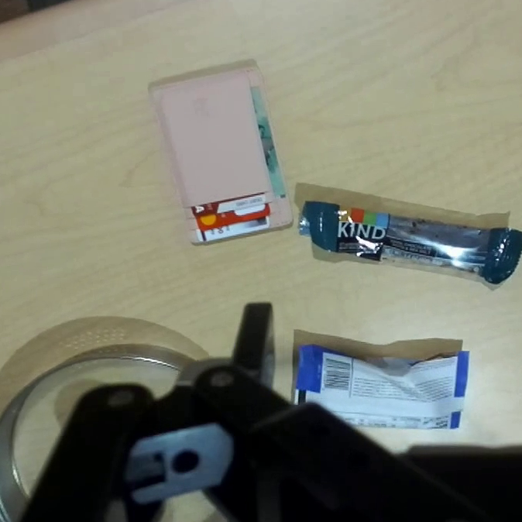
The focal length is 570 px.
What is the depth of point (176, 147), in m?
0.398
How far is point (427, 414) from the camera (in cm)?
45.5
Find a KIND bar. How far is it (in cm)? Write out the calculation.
Position in the image: (377, 236)
Endpoints: (408, 264), (414, 218)
Size in pixels = sqrt((414 - 408)^2 + (264 - 218)^2) = 46 px
Real size: about 3.6 cm
Distance from the camera = focal length * real size / size in pixels = 570 * 3.6 / 46 = 44.6 cm
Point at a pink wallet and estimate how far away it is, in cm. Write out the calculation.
Position in the image: (212, 115)
Endpoints: (203, 75), (239, 235)
Size in pixels = sqrt((239 - 203)^2 + (235 - 75)^2) = 164 px
Real size: about 11.3 cm
Distance from the camera = focal length * real size / size in pixels = 570 * 11.3 / 164 = 39.3 cm
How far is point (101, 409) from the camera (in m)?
0.102
